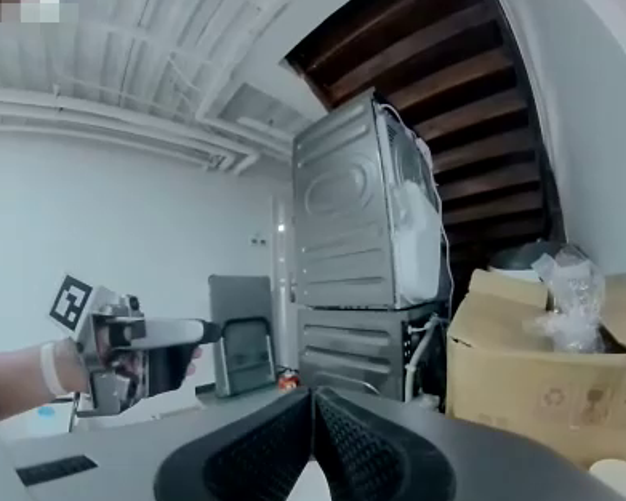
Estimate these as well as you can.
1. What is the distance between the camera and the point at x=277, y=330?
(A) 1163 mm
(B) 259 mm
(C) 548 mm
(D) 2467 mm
D
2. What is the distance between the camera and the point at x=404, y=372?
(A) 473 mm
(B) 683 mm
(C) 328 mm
B
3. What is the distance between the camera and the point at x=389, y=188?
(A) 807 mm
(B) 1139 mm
A
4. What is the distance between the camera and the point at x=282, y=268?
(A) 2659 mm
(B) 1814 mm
A
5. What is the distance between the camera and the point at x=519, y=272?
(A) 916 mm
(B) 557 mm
A
